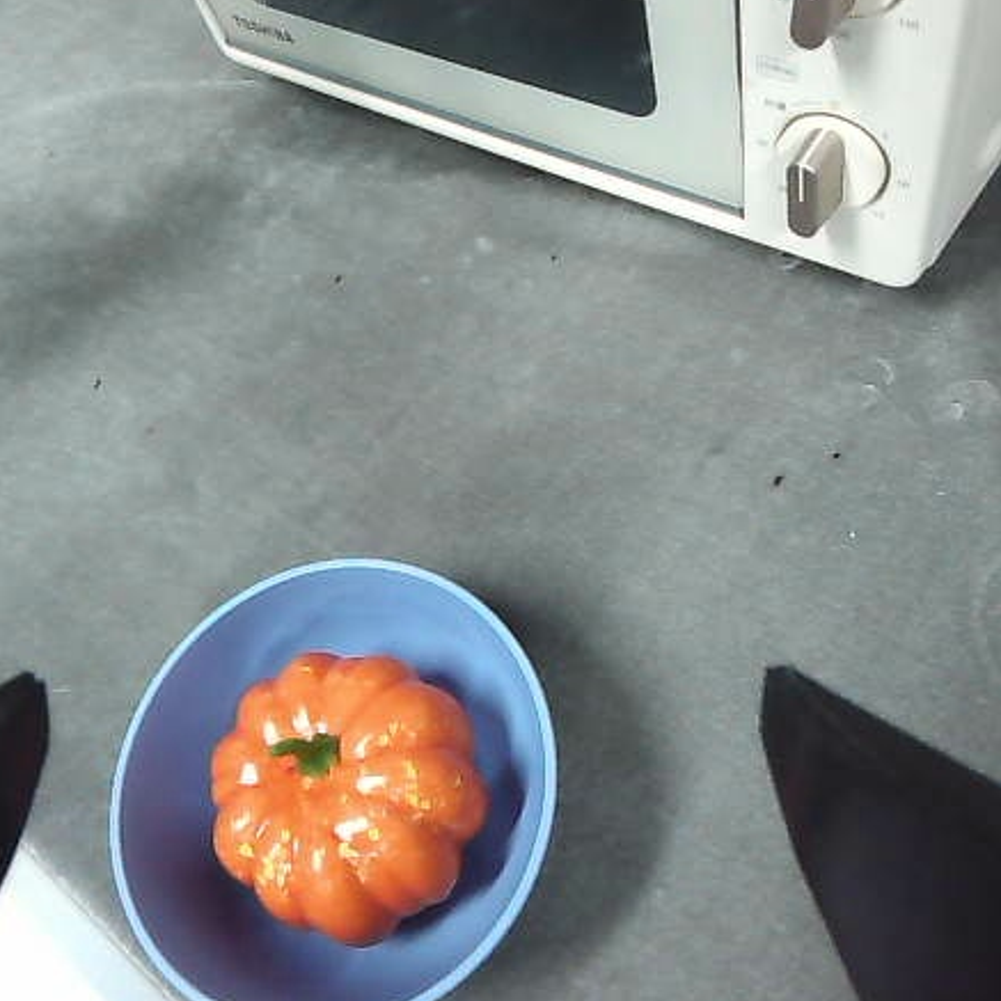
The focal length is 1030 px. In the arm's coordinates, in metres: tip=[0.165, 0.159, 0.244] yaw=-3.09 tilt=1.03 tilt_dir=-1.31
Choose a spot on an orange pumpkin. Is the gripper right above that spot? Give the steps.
Orange pumpkin: pixel (349, 791)
Spot straight below the gripper: (649, 994)
Gap right in the image ≈ -0.069 m
Gap up in the image ≈ 0.046 m
Image right, in the arm's axes = (cos(yaw), sin(yaw)) = (cos(-3.09), sin(-3.09)) = (-0.999, -0.052)
Image up, in the arm's axes = (-sin(yaw), cos(yaw)) = (0.052, -0.999)
Move = gap right × image right + gap up × image up = -0.069 × (-0.999, -0.052) + 0.046 × (0.052, -0.999) = (0.071, -0.042) m
New position = tip + move = (0.165, 0.159) + (0.071, -0.042) = (0.236, 0.117) m
Distance to move = √(0.071² + (-0.042)²) = 0.082 m
Lined up (within 0.02 m)? 0.082 ≥ 0.02, so no
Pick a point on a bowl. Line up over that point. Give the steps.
Bowl: pixel (202, 926)
Spot straight below the gripper: (649, 994)
Gap right in the image ≈ -0.122 m
Gap up in the image ≈ 0.018 m
Image right, in the arm's axes = (cos(yaw), sin(yaw)) = (cos(-3.09), sin(-3.09)) = (-0.999, -0.052)
Image up, in the arm's axes = (-sin(yaw), cos(yaw)) = (0.052, -0.999)
Move = gap right × image right + gap up × image up = -0.122 × (-0.999, -0.052) + 0.018 × (0.052, -0.999) = (0.123, -0.012) m
New position = tip + move = (0.165, 0.159) + (0.123, -0.012) = (0.288, 0.147) m
Distance to move = √(0.123² + (-0.012)²) = 0.124 m
Lined up before the move (within 0.02 m)? 0.124 ≥ 0.02, so no
